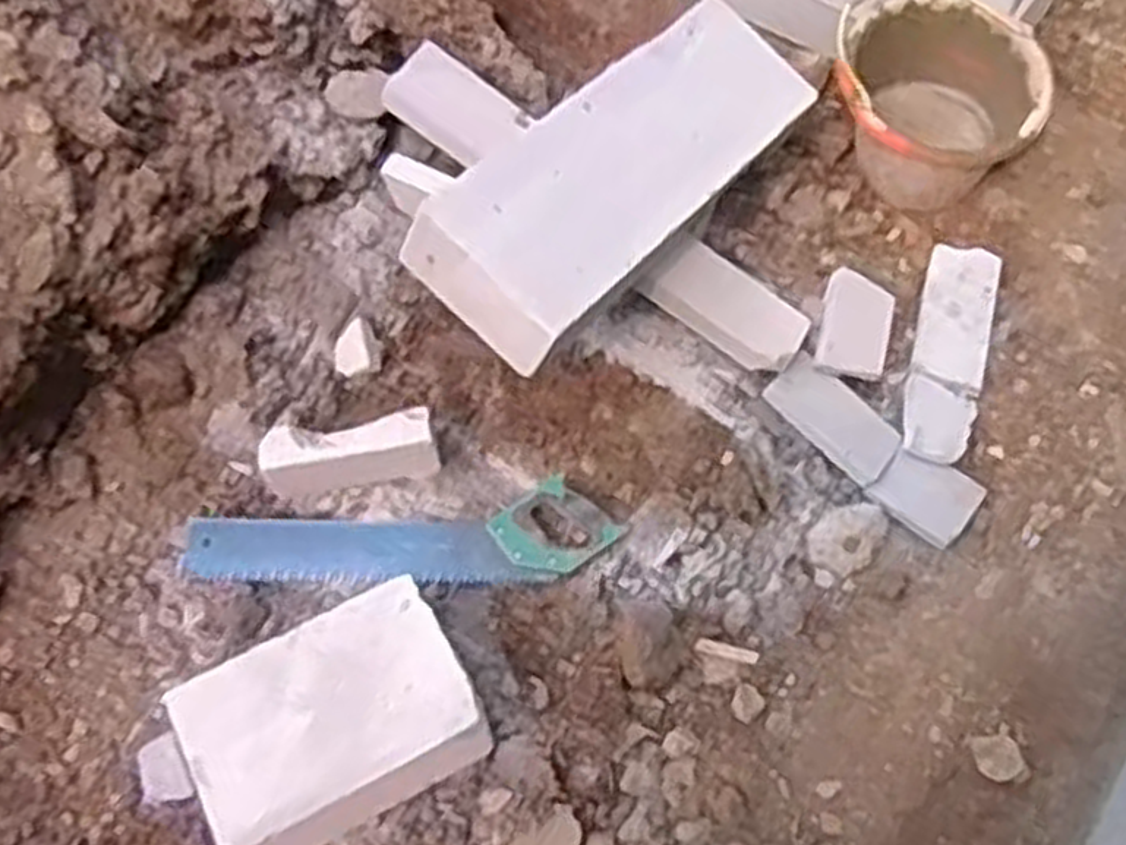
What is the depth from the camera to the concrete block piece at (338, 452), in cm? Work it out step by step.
Edge pixels: (257, 466), (435, 442)
True size across the line of sight ≈ 21.4 cm
Size in pixels = √((435 − 257)² + (466 − 442)²) = 180 px
Focal length ≈ 1140 px
Depth = focal length × true size / size in pixels = 1140 × 21.4 / 180 = 135.5 cm
